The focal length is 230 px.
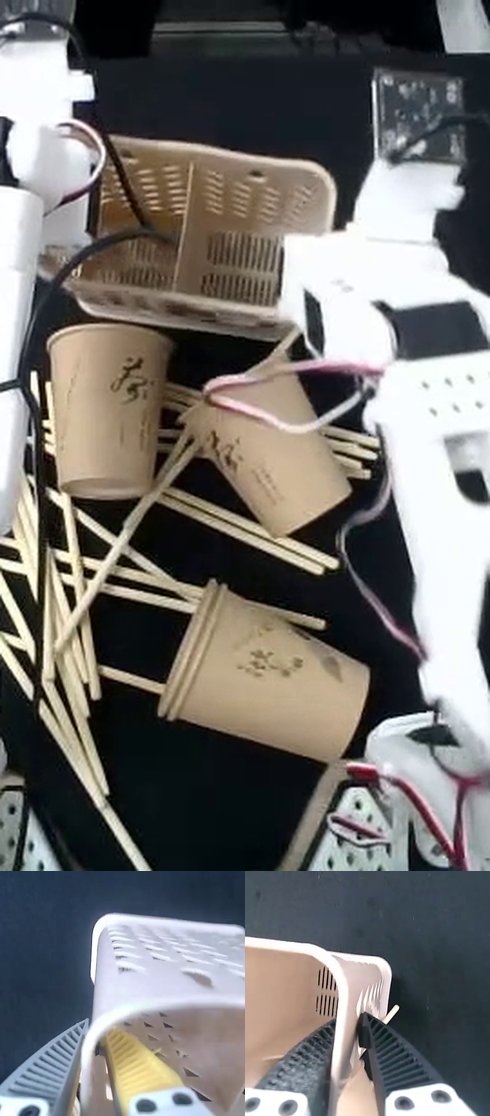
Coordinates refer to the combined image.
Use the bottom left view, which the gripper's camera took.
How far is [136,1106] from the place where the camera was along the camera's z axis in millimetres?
72

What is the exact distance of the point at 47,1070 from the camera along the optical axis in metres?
0.09

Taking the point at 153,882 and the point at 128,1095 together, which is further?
the point at 153,882

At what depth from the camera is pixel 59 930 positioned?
0.721ft

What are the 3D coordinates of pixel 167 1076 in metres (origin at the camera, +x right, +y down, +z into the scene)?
(0.017, 0.031, 0.088)

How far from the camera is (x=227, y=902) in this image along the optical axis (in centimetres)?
23.1

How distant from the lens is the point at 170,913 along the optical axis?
22.7 centimetres

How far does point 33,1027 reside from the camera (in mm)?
223

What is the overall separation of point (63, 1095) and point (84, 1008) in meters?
0.15

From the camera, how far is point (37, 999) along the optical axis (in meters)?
0.22

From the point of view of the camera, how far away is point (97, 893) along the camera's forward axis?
0.22m

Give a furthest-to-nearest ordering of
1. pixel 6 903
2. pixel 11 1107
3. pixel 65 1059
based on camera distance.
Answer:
pixel 6 903 → pixel 65 1059 → pixel 11 1107

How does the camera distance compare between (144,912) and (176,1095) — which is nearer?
(176,1095)

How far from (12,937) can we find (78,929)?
0.06 metres

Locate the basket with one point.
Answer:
(182, 973)

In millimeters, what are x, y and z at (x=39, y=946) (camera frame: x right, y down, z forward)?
(-79, -45, 220)

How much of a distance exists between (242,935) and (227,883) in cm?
5.3

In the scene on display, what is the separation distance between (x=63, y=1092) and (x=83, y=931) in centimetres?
16.9
